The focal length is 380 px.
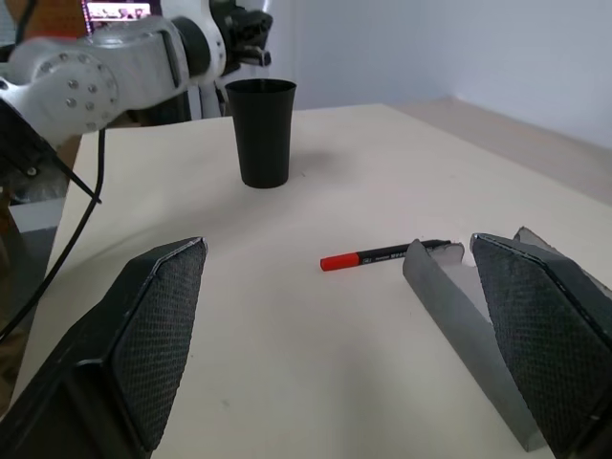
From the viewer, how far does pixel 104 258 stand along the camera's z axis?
33.7cm

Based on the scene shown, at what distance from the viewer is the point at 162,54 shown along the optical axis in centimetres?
27.7

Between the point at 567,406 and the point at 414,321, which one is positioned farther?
the point at 414,321

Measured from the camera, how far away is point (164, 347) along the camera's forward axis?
2.83 inches

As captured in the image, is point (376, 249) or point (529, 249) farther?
point (376, 249)

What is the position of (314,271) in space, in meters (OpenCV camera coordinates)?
(0.011, 0.037, 0.331)

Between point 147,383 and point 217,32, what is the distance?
319 millimetres

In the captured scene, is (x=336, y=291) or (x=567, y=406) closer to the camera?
(x=567, y=406)

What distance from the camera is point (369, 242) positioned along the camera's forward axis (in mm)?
367

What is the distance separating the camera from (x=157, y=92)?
0.932 feet

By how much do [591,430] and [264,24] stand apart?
380mm

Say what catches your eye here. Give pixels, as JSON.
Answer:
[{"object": "cup", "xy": [261, 132]}]

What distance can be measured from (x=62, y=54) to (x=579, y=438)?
0.300 m

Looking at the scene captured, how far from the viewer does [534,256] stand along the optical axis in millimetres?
76

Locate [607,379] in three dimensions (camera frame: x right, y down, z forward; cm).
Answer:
(4.6, 2.3, 5.6)

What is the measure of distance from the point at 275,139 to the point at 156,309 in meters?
0.383

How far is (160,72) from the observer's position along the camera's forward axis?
0.920ft

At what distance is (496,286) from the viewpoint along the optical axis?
88 millimetres
